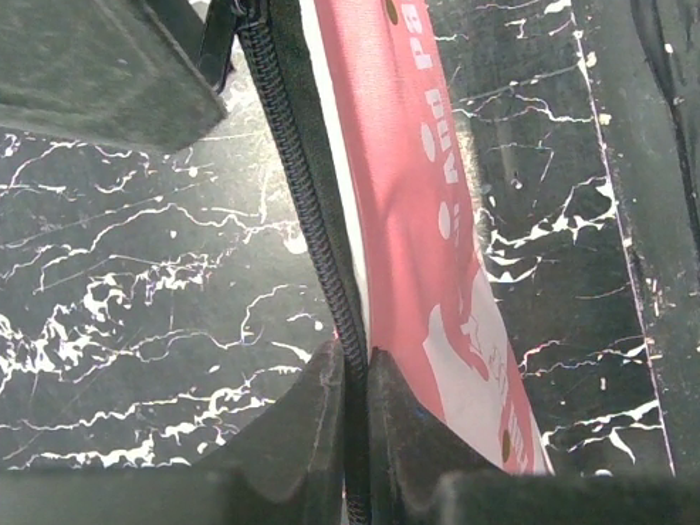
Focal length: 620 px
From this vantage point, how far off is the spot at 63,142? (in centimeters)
Maybe 46.7 cm.
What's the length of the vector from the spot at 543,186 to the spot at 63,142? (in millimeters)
348 mm or so.
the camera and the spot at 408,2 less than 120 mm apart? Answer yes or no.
no
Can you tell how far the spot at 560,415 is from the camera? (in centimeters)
It's about 36.3 cm away.
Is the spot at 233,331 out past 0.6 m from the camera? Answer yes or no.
no
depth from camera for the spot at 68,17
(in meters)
0.089 m.
